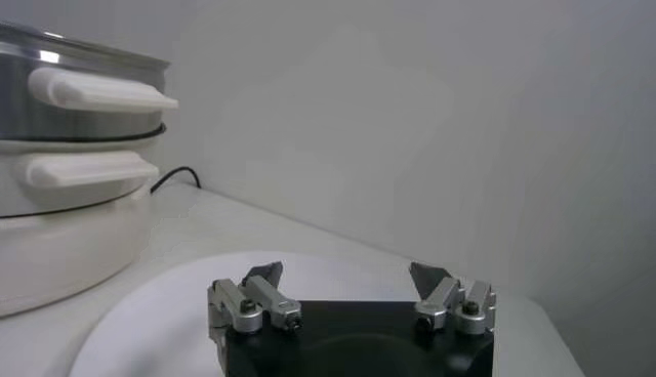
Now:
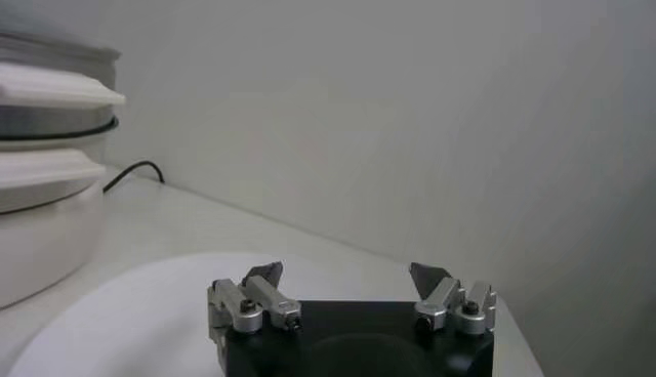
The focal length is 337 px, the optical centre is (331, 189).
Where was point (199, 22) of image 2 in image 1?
[235, 33]
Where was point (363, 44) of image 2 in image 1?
[394, 49]
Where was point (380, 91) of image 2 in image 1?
[412, 95]
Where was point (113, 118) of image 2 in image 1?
[161, 124]
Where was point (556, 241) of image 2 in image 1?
[598, 245]
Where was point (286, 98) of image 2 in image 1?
[318, 104]
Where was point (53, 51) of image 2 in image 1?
[116, 61]
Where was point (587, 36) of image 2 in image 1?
[630, 33]
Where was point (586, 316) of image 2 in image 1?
[635, 326]
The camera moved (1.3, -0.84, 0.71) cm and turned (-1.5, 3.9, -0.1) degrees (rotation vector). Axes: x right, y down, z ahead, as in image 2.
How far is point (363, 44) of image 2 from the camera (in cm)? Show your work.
In image 1: (394, 49)
Lens distortion: small
Without the rotation = (394, 49) rotated by (1.5, -3.9, 0.1) degrees = (371, 40)
Disparity in x = 371 − 363 = 8 px, too small to triangulate
Depth by eye ≈ 46.0 cm
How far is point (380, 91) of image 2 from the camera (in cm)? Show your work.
In image 1: (412, 95)
Lens distortion: small
Without the rotation = (412, 95) rotated by (1.5, -3.9, 0.1) degrees = (389, 87)
Disparity in x = 389 − 380 = 9 px, too small to triangulate
Depth by eye ≈ 46.8 cm
